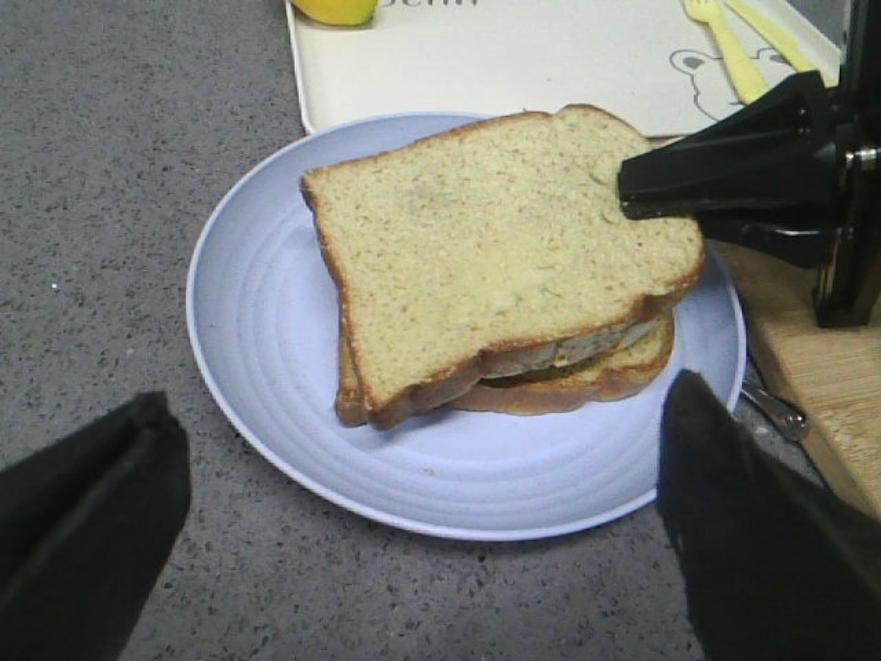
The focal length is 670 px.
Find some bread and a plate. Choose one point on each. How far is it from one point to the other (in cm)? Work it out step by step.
Bread: pixel (482, 251), depth ≈ 25.2 cm
Plate: pixel (450, 474), depth ≈ 24.7 cm
Offset in the image plane ≈ 8.3 cm
Depth offset = 25.2 − 24.7 = 0.5 cm
Distance = √(offset in the image plane² + depth offset²) = √(8.3² + 0.5²) = 8.3 cm
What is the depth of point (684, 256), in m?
0.246
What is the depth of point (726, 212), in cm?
25.3
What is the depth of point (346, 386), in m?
0.245
